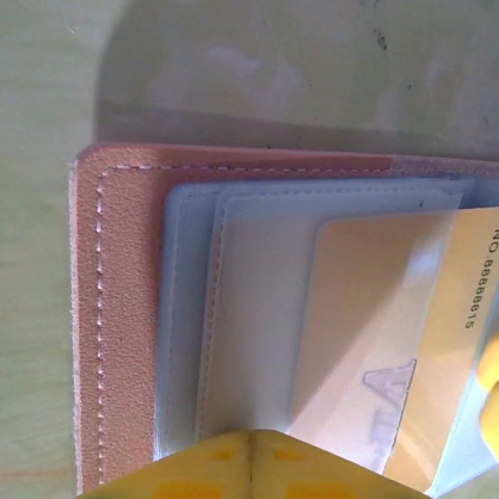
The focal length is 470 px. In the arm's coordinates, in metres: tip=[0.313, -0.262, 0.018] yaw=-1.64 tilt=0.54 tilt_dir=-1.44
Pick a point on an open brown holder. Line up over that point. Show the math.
Open brown holder: at (121, 339)
Spot straight below the gripper: (251, 425)
Error right in the picture ≈ -0.023 m
Error up in the picture ≈ 0.025 m
Picture right, in the arm's axes = (cos(yaw), sin(yaw)) = (cos(-1.64), sin(-1.64)) = (-0.069, -0.998)
Picture up, in the arm's axes = (-sin(yaw), cos(yaw)) = (0.998, -0.069)
Move = error right × picture right + error up × picture up = -0.023 × (-0.069, -0.998) + 0.025 × (0.998, -0.069) = (0.027, 0.021) m
New position = tip + move = (0.313, -0.262) + (0.027, 0.021) = (0.340, -0.241) m
Length of the move = √(0.027² + 0.021²) = 0.034 m
Lined up already (within 0.02 m)? 0.034 ≥ 0.02, so no
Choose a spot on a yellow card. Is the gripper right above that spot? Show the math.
Yellow card: at (377, 339)
Spot straight below the gripper: (251, 425)
Error right in the picture ≈ 0.030 m
Error up in the picture ≈ 0.013 m
Picture right, in the arm's axes = (cos(yaw), sin(yaw)) = (cos(-1.64), sin(-1.64)) = (-0.069, -0.998)
Picture up, in the arm's axes = (-sin(yaw), cos(yaw)) = (0.998, -0.069)
Move = error right × picture right + error up × picture up = 0.030 × (-0.069, -0.998) + 0.013 × (0.998, -0.069) = (0.011, -0.031) m
New position = tip + move = (0.313, -0.262) + (0.011, -0.031) = (0.324, -0.293) m
Length of the move = √(0.011² + (-0.031)²) = 0.033 m
Lined up (within 0.02 m)? 0.033 ≥ 0.02, so no
